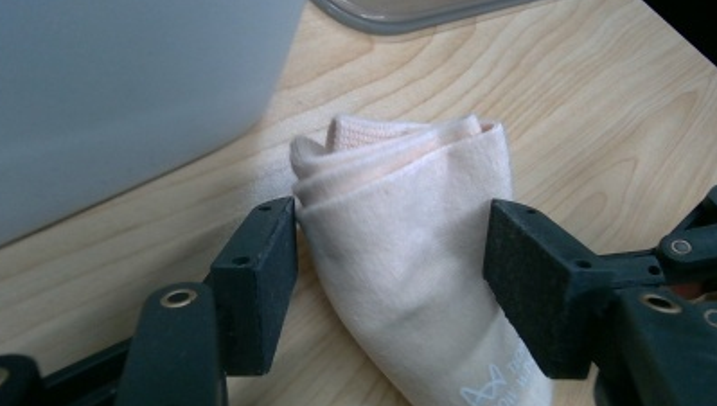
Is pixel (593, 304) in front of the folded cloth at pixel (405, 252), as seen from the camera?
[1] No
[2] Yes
[2]

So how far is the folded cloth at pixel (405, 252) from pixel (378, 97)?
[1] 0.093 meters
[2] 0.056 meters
[1]

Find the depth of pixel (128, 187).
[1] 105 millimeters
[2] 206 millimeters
[1]

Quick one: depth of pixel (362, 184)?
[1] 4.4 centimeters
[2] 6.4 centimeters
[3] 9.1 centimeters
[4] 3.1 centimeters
[3]

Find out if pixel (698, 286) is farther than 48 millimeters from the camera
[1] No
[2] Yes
[2]

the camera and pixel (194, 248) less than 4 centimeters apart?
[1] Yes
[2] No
[2]

